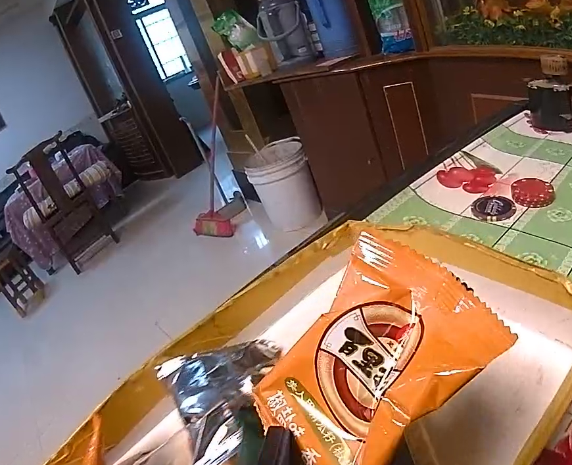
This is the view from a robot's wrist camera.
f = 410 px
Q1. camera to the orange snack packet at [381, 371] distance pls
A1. 0.10 meters.

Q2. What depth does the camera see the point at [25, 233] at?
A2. 2.75 meters.

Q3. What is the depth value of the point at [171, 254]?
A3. 2.32 meters.

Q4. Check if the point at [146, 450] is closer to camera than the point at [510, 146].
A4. Yes.

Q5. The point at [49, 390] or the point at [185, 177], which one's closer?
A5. The point at [49, 390].

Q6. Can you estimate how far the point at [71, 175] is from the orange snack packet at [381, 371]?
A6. 3.12 meters.

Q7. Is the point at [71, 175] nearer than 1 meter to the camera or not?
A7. No.

